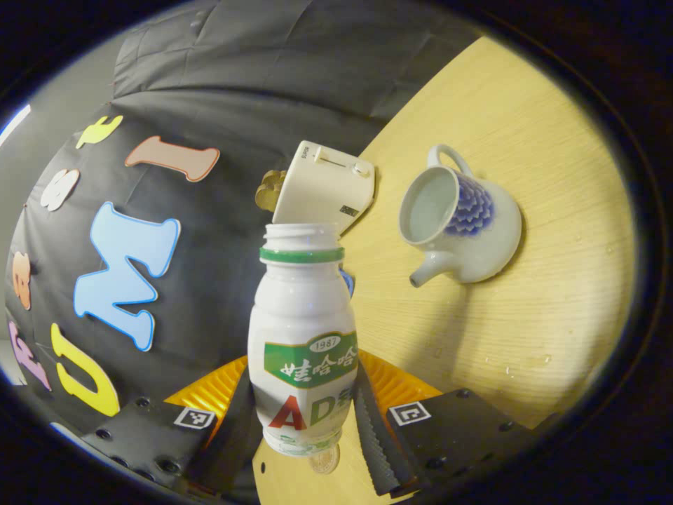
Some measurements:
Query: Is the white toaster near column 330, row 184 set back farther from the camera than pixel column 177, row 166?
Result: no
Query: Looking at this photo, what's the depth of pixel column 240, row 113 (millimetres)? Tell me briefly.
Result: The distance between the lens and pixel column 240, row 113 is 567 millimetres.
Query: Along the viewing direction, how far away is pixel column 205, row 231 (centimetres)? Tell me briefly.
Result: Measured from the camera, pixel column 205, row 231 is 45.5 centimetres away.
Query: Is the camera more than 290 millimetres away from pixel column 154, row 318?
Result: yes
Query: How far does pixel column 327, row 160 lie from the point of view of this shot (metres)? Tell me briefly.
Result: Pixel column 327, row 160 sits 0.369 metres from the camera.
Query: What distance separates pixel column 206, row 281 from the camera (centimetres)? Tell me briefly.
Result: Pixel column 206, row 281 has a depth from the camera of 43.0 centimetres.
